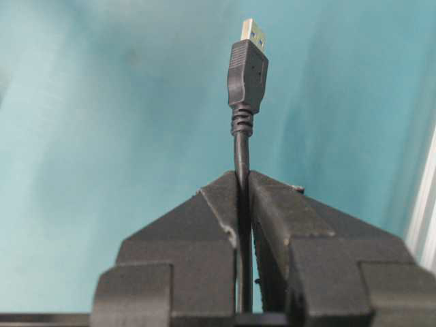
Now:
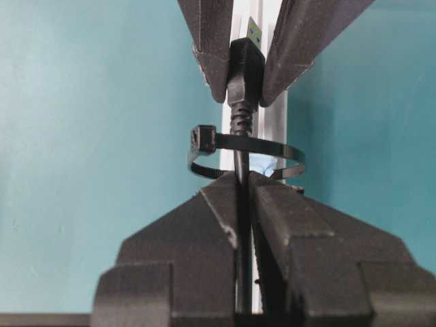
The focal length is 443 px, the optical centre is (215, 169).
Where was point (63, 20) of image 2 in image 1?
out of view
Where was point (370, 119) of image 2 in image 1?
out of view
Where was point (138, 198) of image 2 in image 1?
[351, 90]
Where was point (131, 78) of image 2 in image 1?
out of view
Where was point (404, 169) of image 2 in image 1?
out of view
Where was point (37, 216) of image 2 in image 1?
hidden
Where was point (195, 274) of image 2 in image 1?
on the gripper
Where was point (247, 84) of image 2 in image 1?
moved
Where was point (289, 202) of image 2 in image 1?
on the gripper
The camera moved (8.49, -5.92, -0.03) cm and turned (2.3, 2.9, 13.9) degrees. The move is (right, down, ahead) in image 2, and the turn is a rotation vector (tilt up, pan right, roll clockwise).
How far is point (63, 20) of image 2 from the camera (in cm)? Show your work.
In image 1: out of view, so can't triangulate
Depth by eye ≈ 25.1 cm
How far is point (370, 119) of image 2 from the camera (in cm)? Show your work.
In image 1: out of view, so can't triangulate
Depth by eye ≈ 23.0 cm
